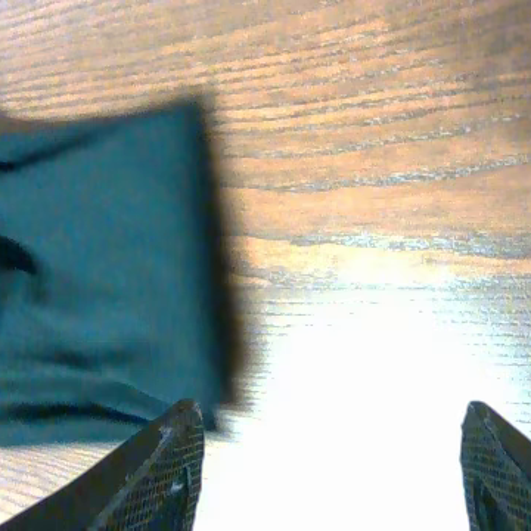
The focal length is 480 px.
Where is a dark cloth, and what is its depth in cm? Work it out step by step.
Location: (40, 288)
Edge pixels: (21, 134), (49, 441)
Apparent size = sqrt((49 - 21)^2 + (441 - 134)^2) = 308 px
True size ≈ 20.4 cm
Distance = focal length * true size / apparent size = 480 * 20.4 / 308 = 31.8 cm
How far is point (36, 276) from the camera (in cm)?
29.9
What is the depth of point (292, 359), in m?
0.247
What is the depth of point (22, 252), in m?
0.302
